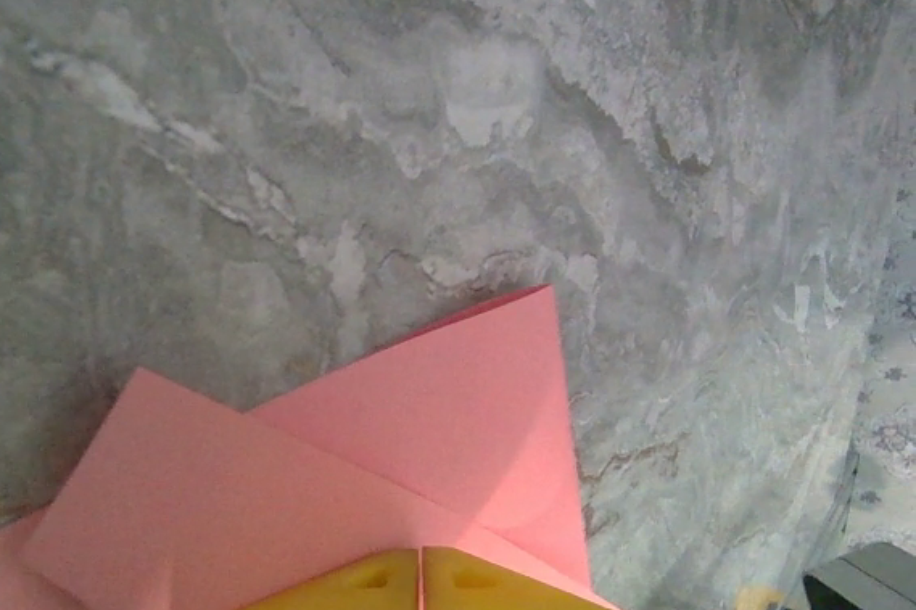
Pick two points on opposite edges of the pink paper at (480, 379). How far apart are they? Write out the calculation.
Real size: about 3.8 cm
Edges: (422, 494), (526, 289)
Size in pixels = sqrt((526 - 422)^2 + (494 - 289)^2) = 230 px
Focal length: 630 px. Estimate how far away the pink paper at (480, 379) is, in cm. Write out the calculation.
Distance from the camera = focal length * real size / size in pixels = 630 * 3.8 / 230 = 10.4 cm
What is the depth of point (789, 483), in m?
0.325
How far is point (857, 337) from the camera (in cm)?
40.6
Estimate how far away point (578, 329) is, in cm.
12.5
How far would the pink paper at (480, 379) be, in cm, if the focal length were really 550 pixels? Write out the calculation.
Distance from the camera = focal length * real size / size in pixels = 550 * 3.8 / 230 = 9.1 cm
